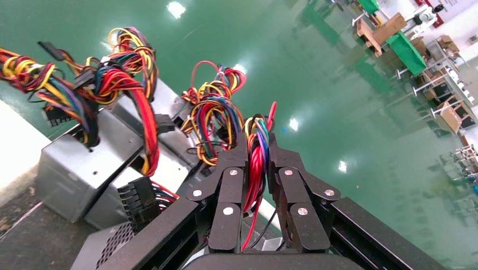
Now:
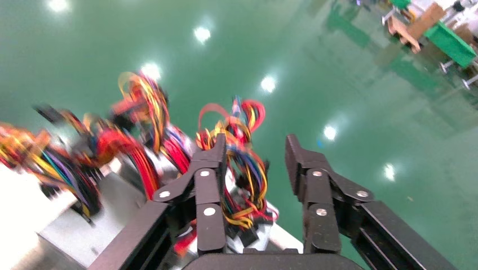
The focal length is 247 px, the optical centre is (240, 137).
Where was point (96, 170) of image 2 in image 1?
[96, 105]
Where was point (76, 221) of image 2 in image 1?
[76, 146]
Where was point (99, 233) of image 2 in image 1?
[96, 159]
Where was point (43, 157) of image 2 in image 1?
[50, 82]
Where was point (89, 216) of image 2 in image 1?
[87, 143]
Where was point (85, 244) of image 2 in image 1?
[86, 167]
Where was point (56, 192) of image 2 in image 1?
[59, 118]
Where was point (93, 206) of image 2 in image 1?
[93, 134]
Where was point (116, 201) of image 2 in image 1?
[111, 135]
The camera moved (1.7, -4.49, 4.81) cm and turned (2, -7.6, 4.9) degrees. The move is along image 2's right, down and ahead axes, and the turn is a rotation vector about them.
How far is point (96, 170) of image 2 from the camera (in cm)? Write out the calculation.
Match in image 1: (96, 105)
Lens distortion: small
Corrected for the turn = (96, 105) rotated by (-2, 7.6, -4.9) degrees = (136, 126)
Parallax in y = 126 - 170 = -44 px
Pixels from centre = 126 - 137 = -11 px
Depth = (focal length * move down - pixels from centre * move ahead) / parallax = (247 * (-4.49) - (-11) * 4.81) / (-44) = (-1109.03 - (-52.91)) / (-44) = -1056.12 / (-44) = 24.0 cm
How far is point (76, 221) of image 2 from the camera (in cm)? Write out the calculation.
Match in image 1: (76, 146)
Lens distortion: small
Corrected for the turn = (76, 146) rotated by (-2, 7.6, -4.9) degrees = (121, 165)
Parallax in y = 165 - 221 = -56 px
Pixels from centre = 165 - 137 = 28 px
Depth = (focal length * move down - pixels from centre * move ahead) / parallax = (247 * (-4.49) - 28 * 4.81) / (-56) = (-1109.03 - 134.68) / (-56) = -1243.71 / (-56) = 22.2 cm
